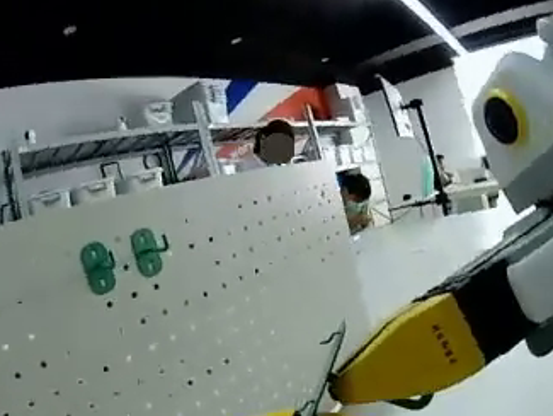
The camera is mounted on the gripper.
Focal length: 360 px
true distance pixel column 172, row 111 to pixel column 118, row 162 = 0.64 meters
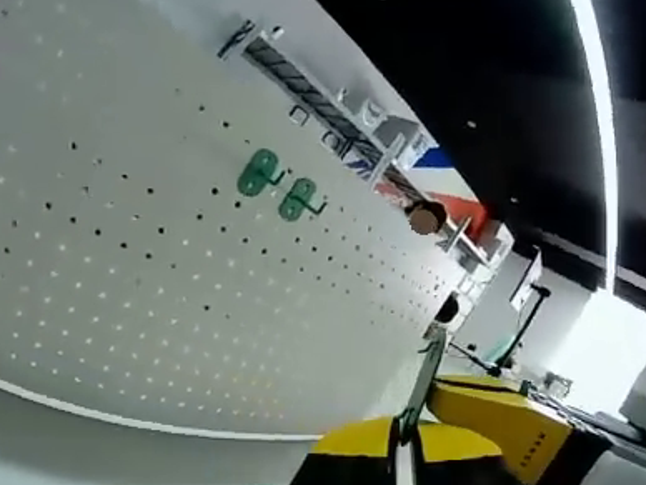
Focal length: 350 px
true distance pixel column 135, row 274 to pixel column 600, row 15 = 2.29 meters
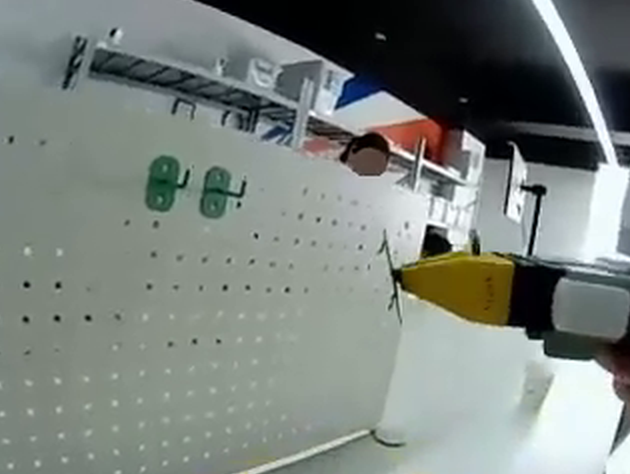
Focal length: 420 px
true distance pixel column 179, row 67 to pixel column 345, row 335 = 2.27 meters
